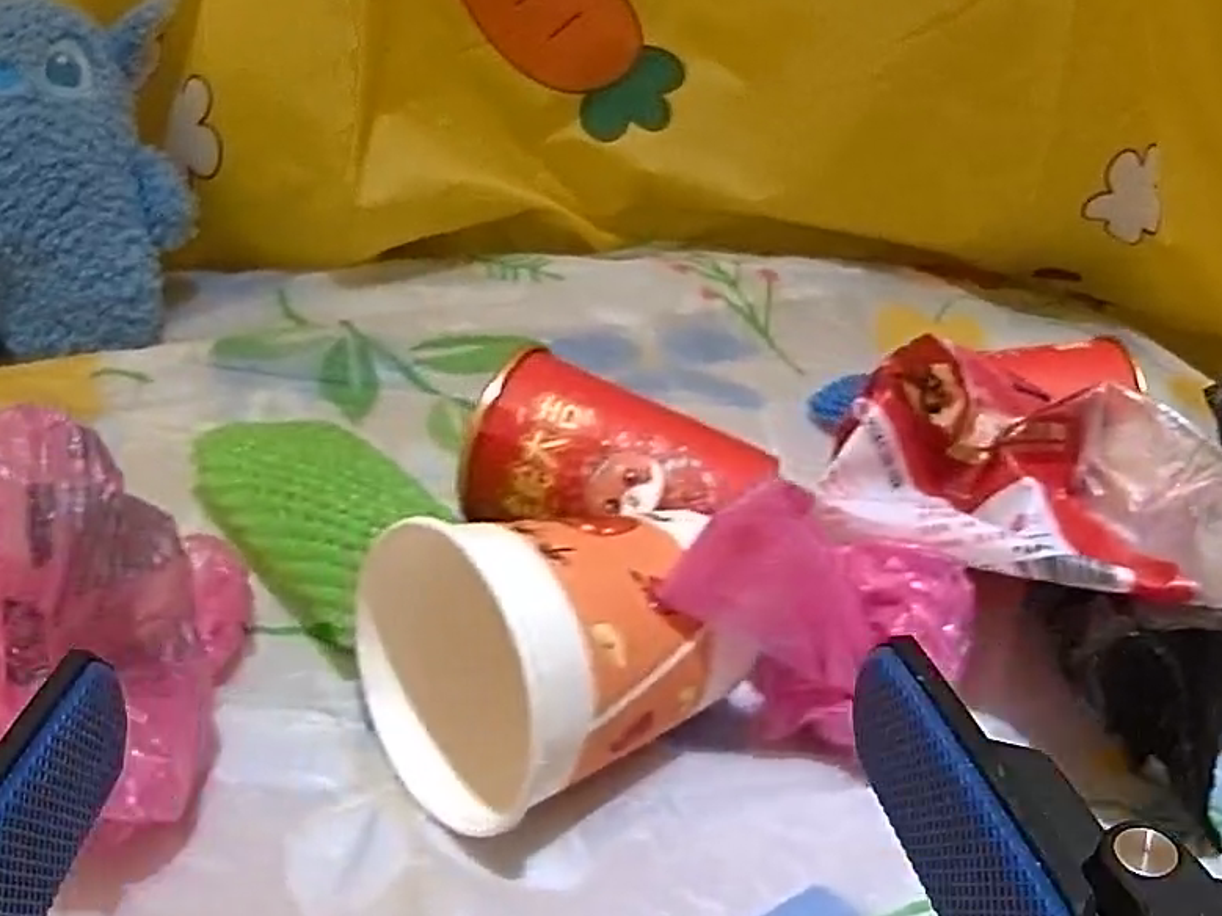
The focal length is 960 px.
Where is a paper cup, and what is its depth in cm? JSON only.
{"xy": [515, 650], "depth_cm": 18.4}
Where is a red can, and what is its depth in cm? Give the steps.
Position in the image: (559, 444)
Endpoints: (466, 433), (725, 433)
Apparent size = 725 - 466 = 259 px
True size ≈ 7.6 cm
Distance from the camera = focal length * true size / apparent size = 960 * 7.6 / 259 = 28.2 cm
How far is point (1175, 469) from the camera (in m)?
0.220
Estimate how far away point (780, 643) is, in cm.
20.9
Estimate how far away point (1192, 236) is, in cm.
47.5
